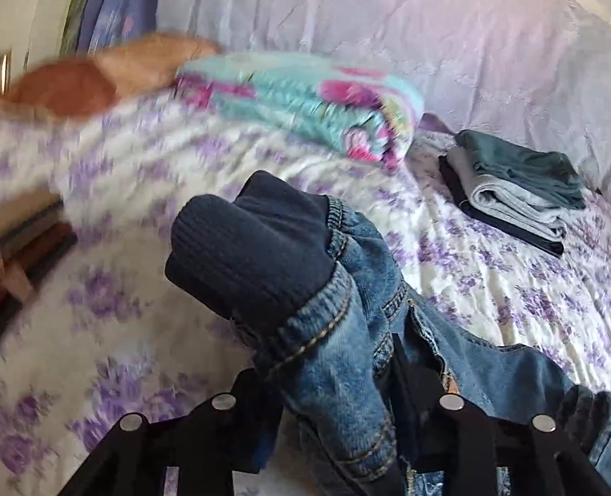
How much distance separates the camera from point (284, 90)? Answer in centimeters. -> 45.8
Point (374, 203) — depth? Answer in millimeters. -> 344
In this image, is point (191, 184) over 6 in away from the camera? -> yes
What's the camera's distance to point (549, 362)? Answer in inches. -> 7.2
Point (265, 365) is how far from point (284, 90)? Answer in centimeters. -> 47.8
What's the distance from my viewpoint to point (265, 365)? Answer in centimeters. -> 7.2
